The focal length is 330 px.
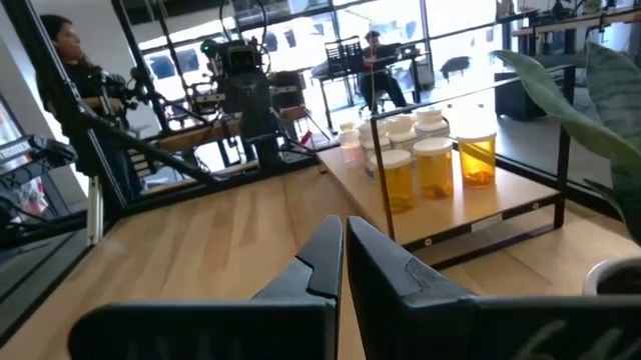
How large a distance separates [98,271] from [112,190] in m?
0.25

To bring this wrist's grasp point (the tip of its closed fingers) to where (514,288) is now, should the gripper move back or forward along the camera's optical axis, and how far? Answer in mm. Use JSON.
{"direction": "forward", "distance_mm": 186}

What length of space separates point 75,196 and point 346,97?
287.3cm

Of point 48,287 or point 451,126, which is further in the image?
point 48,287

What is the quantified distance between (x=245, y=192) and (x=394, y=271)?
2.134 ft

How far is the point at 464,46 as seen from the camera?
11.901 ft

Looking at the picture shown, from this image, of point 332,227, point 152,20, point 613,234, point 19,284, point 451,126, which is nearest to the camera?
point 332,227

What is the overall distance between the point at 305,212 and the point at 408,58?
3459mm

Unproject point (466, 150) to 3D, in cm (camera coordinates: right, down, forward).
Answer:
(17.0, -3.6, 37.9)

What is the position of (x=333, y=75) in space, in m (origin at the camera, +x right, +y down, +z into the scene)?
(0.141, -1.109, 3.428)

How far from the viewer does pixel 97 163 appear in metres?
0.69

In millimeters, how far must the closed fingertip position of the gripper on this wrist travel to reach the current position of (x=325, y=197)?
467

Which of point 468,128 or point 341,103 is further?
point 341,103

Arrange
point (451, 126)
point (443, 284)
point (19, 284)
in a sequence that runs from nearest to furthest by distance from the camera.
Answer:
1. point (443, 284)
2. point (451, 126)
3. point (19, 284)

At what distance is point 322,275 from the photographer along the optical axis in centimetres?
6.7

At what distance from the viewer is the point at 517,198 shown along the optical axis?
1.133 ft

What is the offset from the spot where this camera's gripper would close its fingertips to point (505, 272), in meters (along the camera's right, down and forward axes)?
(0.169, 0.070, 0.206)

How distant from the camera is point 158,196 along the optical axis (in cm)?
74.4

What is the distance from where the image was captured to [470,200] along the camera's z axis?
363 millimetres

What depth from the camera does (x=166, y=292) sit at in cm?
41.7

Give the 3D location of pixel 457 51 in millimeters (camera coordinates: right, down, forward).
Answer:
(1539, -1454, 3642)

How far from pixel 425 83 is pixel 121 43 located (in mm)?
3179

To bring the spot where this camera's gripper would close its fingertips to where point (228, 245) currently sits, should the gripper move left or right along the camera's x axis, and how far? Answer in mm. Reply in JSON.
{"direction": "left", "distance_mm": 147}

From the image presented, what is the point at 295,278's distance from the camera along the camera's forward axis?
0.07m

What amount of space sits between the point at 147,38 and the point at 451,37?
3.15m

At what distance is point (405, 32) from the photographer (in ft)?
11.80

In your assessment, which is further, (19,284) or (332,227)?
(19,284)
